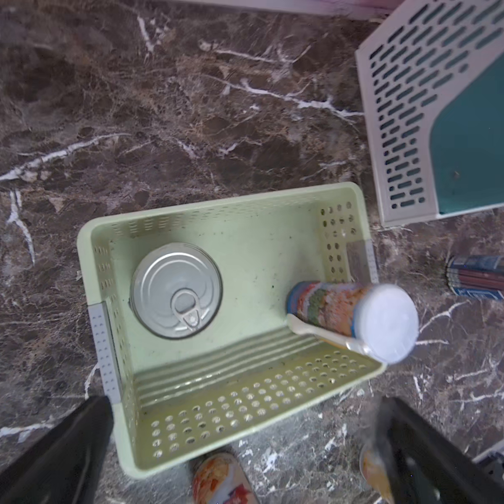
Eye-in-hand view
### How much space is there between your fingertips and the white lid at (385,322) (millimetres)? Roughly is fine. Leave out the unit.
199

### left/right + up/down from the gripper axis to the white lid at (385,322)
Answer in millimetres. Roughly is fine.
right by 126 and down by 77

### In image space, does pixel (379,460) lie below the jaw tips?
yes

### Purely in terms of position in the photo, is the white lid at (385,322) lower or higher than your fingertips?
higher

